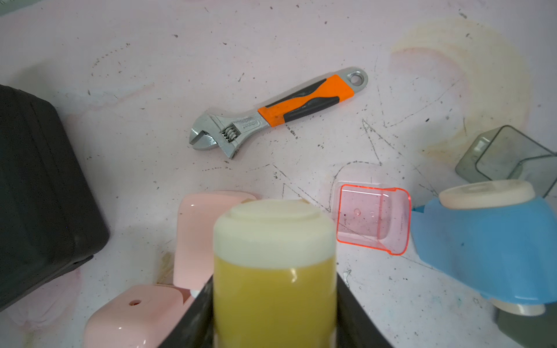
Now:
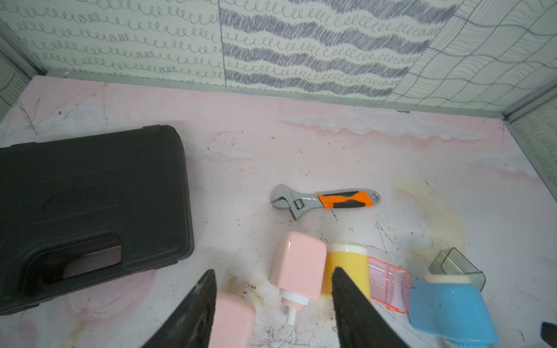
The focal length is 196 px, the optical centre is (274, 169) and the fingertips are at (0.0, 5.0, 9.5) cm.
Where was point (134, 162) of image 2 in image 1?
out of view
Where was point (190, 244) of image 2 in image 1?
[83, 240]
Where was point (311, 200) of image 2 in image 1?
[250, 121]
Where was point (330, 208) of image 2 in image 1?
[281, 123]
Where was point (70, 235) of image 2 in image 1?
out of view
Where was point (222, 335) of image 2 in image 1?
out of view
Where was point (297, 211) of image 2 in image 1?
[228, 145]
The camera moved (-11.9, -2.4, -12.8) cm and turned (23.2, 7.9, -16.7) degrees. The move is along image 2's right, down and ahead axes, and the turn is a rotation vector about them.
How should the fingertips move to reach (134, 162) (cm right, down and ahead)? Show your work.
Match in image 1: out of view, so can't triangulate
Estimated depth ~ 26.9 cm
Right of the camera ~ -19.3 cm
Down from the camera ~ -0.8 cm
From the fingertips = (right, down, depth) - fingertips = (-19.3, -0.8, 26.9) - (0.0, 5.0, 9.5) = (-19.3, -5.8, 17.4) cm
Between the fingers? no
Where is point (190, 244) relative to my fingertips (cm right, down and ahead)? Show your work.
Match in image 1: (83, 240)
Lens distortion: small
With the camera's turn undone = (83, 240) rotated by (-23.2, -7.9, 16.7) degrees = (-68, 279)
Parallax in x = -68 - 190 = -258 px
Pixels from centre = -68 - 274 = -342 px
Depth = (focal length * move right - pixels from centre * move ahead) / parallax = (196 * (-11.9) - (-342) * (-12.8)) / (-258) = (-2332.4 - 4377.6) / (-258) = -6710 / (-258) = 26.0 cm
Right of the camera ~ -11.2 cm
Down from the camera ~ 9.4 cm
From the fingertips = (right, down, depth) - fingertips = (-11.2, 9.4, 26.0) - (0.0, 5.0, 9.5) = (-11.2, 4.4, 16.5) cm
Between the fingers? no
